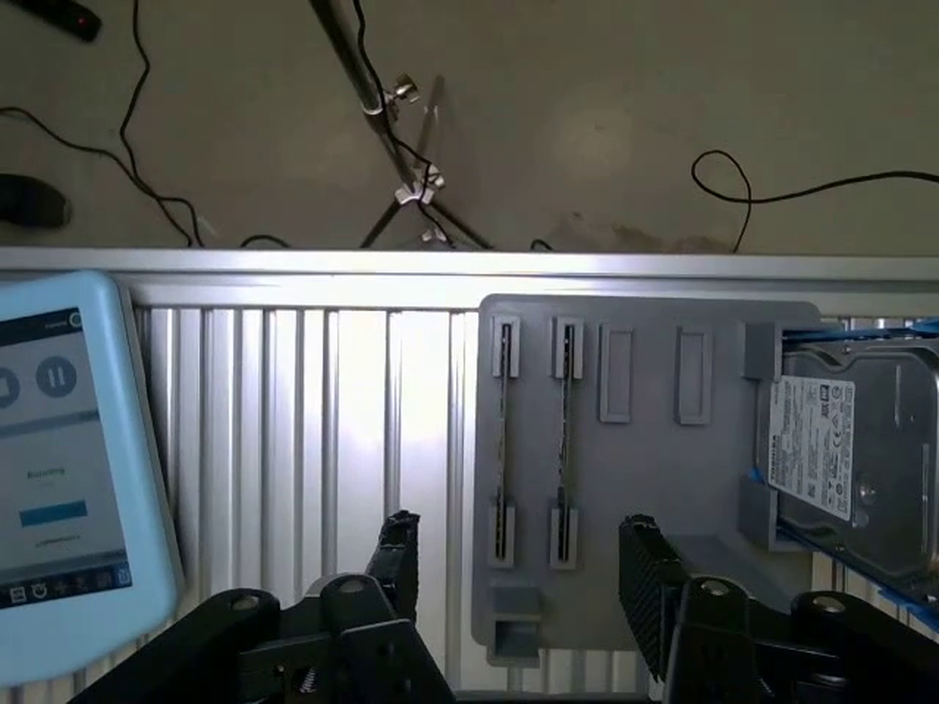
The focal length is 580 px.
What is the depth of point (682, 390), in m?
0.342
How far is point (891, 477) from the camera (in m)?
0.226
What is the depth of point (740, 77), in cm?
120.8
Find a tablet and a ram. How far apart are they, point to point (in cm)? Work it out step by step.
Tablet: pixel (66, 470), depth ≈ 32.9 cm
Ram: pixel (503, 442), depth ≈ 34.1 cm
Gap across the image ≈ 25.2 cm
Depth gap = 34.1 − 32.9 = 1.2 cm
Total distance = √(gap across the image² + depth gap²) = √(25.2² + 1.2²) = 25.2 cm
